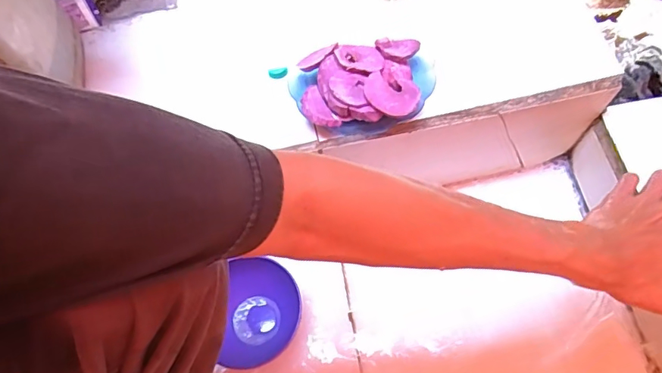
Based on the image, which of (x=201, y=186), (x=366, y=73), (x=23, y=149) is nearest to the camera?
(x=23, y=149)

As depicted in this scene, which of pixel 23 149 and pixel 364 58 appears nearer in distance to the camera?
pixel 23 149

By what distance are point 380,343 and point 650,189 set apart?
0.393m

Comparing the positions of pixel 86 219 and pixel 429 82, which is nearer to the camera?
pixel 86 219

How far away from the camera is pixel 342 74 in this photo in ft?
1.955

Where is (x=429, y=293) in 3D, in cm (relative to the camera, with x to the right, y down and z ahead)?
(14.2, 15.4, 69.4)

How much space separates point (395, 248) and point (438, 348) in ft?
1.360

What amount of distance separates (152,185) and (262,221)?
0.059m

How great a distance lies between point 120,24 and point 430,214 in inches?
24.46

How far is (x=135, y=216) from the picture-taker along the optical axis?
0.211m

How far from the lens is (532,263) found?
0.359m

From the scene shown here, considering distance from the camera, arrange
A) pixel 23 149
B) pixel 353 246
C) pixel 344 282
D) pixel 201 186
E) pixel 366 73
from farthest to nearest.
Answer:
1. pixel 344 282
2. pixel 366 73
3. pixel 353 246
4. pixel 201 186
5. pixel 23 149

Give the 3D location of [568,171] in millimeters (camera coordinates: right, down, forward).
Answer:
(385, -24, 784)

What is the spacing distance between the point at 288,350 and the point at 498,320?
299 millimetres

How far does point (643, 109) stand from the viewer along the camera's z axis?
698 millimetres

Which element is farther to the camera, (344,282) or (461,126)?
(344,282)

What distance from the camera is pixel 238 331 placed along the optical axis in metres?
0.699

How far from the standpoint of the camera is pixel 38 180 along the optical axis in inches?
7.41

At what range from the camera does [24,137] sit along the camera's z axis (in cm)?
18.9

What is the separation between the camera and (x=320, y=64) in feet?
2.006

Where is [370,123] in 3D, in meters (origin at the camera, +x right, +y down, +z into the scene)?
(0.048, -0.077, 0.599)

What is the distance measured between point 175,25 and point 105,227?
1.994ft

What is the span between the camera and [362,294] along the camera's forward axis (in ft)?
2.330
